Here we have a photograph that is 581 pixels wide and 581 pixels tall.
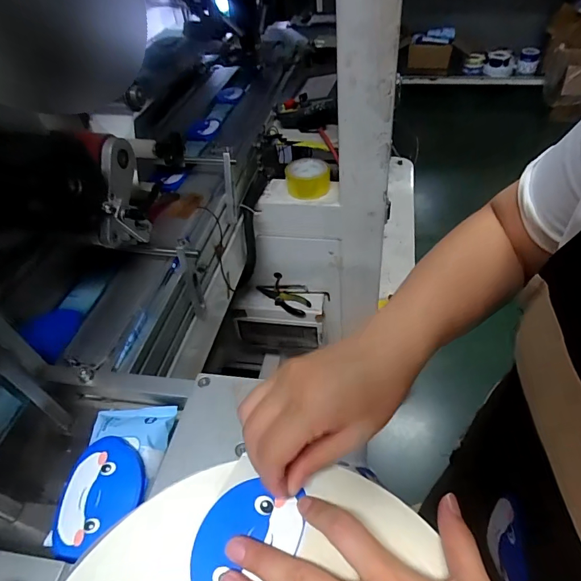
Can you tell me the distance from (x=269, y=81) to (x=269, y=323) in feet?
2.203

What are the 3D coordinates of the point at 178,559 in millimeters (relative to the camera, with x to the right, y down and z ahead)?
(-69, 168, 263)

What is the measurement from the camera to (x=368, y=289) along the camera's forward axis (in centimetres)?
99.2

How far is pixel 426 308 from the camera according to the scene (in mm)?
308

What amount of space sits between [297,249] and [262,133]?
281 mm

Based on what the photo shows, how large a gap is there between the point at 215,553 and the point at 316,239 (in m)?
0.744

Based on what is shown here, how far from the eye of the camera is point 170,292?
2.000ft

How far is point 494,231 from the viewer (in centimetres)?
33.1

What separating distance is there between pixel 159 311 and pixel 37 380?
0.547 ft

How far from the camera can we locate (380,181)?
795 mm

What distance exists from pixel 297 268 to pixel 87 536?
0.741m

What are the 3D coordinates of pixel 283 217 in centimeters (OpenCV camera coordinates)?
(-1.1, -16.5, 90.6)

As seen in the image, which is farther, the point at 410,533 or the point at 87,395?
the point at 87,395

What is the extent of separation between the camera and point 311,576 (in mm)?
229

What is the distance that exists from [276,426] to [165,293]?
1.354 feet

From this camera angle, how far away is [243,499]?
0.280 meters

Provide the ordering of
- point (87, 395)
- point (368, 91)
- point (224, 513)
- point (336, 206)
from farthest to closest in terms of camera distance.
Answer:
point (336, 206), point (368, 91), point (87, 395), point (224, 513)

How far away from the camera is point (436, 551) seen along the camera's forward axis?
0.801ft

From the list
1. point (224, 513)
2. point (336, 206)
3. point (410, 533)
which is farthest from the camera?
point (336, 206)

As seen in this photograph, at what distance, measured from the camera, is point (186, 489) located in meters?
0.290

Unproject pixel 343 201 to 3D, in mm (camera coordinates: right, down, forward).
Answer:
(111, -185, 825)

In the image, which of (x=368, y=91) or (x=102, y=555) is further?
(x=368, y=91)
